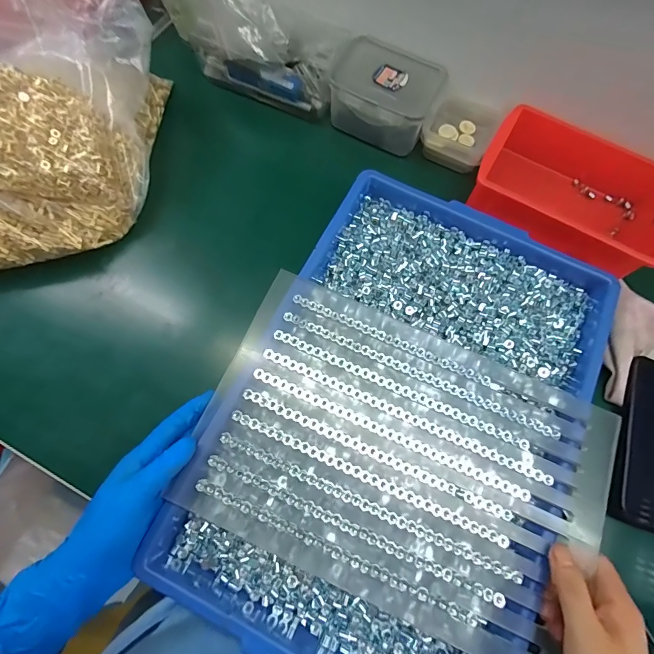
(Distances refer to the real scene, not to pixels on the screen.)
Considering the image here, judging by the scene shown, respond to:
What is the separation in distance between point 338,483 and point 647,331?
34.5 centimetres

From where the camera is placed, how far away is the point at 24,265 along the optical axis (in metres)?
0.390

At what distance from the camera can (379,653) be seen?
0.963ft

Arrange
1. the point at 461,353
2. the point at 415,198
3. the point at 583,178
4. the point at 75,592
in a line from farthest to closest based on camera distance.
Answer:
the point at 583,178
the point at 415,198
the point at 461,353
the point at 75,592

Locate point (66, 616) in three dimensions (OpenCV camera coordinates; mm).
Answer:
(-181, 201, 262)

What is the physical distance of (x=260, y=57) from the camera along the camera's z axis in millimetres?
425

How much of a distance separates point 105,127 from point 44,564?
0.388 m

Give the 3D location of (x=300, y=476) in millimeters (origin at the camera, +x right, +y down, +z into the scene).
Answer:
(-23, 130, 328)

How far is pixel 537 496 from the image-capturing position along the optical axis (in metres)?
0.312

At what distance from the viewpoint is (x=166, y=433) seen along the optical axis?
30.0 cm

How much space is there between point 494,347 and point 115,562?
368mm

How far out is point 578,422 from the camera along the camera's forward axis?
1.082 ft

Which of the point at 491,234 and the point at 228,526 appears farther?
the point at 491,234

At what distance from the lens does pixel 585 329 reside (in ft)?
1.242

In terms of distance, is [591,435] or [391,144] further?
[391,144]

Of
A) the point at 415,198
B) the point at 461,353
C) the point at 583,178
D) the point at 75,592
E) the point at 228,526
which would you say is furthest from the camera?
the point at 583,178

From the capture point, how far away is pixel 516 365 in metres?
0.361

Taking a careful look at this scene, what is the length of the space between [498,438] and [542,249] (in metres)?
0.202

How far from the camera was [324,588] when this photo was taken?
0.306 m

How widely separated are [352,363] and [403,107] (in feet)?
0.963

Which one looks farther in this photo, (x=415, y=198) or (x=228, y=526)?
(x=415, y=198)

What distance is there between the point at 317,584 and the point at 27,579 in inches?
8.08

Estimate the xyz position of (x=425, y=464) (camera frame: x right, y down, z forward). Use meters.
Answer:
(0.090, 0.125, 0.344)
